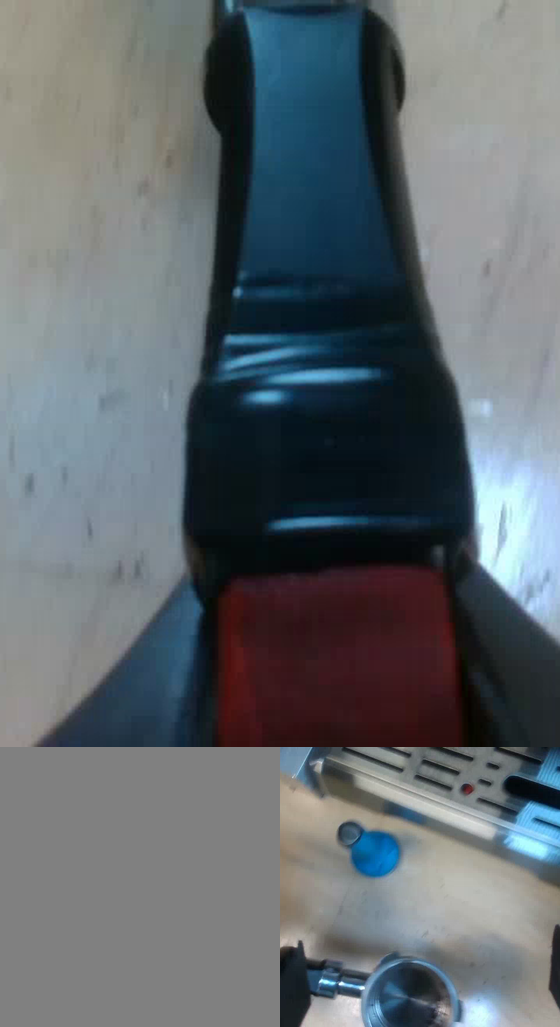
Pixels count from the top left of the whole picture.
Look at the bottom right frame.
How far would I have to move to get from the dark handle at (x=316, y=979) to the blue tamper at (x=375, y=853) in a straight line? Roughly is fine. About 0.14 metres, straight-line.
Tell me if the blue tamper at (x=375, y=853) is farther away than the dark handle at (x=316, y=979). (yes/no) Yes.
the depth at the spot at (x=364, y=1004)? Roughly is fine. Approximately 0.25 metres.
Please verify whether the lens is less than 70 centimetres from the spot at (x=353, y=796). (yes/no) Yes.
